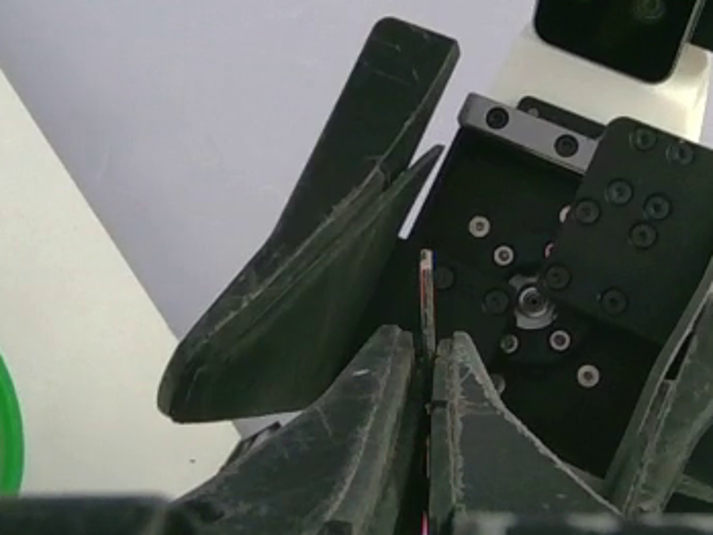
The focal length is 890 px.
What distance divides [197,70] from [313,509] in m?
0.74

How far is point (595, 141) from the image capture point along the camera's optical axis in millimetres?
228

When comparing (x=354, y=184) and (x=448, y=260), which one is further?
(x=448, y=260)

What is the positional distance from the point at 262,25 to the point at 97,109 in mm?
163

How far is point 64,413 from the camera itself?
0.59m

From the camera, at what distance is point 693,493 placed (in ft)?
0.63

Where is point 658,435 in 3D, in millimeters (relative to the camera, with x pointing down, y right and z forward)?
(31, 57, 160)

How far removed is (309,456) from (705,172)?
0.511 ft

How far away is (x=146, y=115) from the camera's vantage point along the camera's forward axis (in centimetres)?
79.0

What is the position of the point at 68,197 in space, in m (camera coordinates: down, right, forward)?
(-0.057, -0.226, 0.729)

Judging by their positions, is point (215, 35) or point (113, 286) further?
point (215, 35)

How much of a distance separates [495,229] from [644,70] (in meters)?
0.06

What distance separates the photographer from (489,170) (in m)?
0.24

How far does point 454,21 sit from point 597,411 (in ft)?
1.89

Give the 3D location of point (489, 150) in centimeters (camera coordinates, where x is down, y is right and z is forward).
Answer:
(-3.2, 3.7, 23.8)

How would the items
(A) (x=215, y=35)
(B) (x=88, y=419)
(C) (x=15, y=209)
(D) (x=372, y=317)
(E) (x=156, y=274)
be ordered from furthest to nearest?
(E) (x=156, y=274)
(A) (x=215, y=35)
(C) (x=15, y=209)
(B) (x=88, y=419)
(D) (x=372, y=317)

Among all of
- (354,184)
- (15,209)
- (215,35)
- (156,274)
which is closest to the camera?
(354,184)

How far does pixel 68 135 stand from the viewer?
80.0 cm

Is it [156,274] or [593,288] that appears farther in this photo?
[156,274]

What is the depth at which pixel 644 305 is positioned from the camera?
0.21 m

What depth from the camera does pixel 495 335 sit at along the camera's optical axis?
22.4 centimetres

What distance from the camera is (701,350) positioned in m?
0.17

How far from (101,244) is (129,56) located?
16.9 cm
